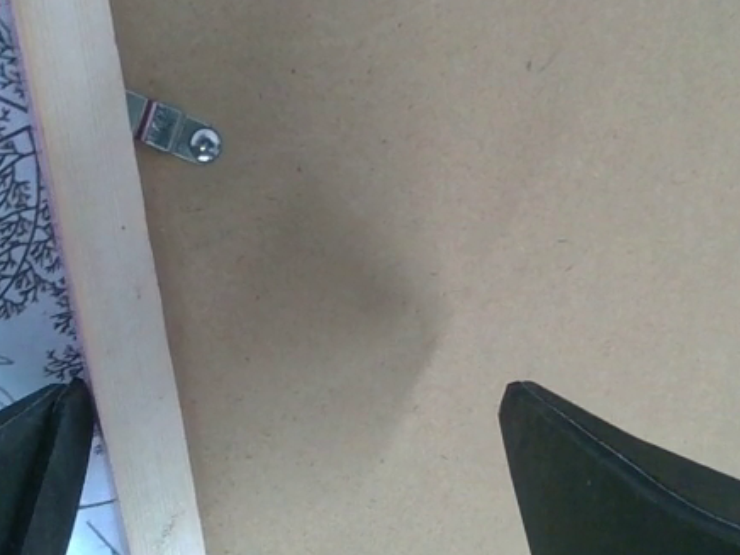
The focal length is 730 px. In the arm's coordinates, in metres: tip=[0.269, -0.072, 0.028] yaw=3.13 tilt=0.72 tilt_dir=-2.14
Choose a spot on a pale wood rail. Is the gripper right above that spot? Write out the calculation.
Pale wood rail: at (99, 309)
Going straight down, the gripper lands at: (255, 355)
Offset right in the picture ≈ -0.035 m
Offset up in the picture ≈ 0.019 m
Picture right, in the arm's axes = (cos(yaw), sin(yaw)) = (cos(3.13), sin(3.13)) = (-1.000, 0.012)
Picture up, in the arm's axes = (-sin(yaw), cos(yaw)) = (-0.012, -1.000)
Move = offset right · picture right + offset up · picture up = -0.035 · (-1.000, 0.012) + 0.019 · (-0.012, -1.000) = (0.035, -0.019) m
Target = tip + move = (0.269, -0.072) + (0.035, -0.019) = (0.304, -0.091) m
Distance to move = √(0.035² + (-0.019)²) = 0.040 m
Lined up (within 0.02 m)? 0.040 ≥ 0.02, so no
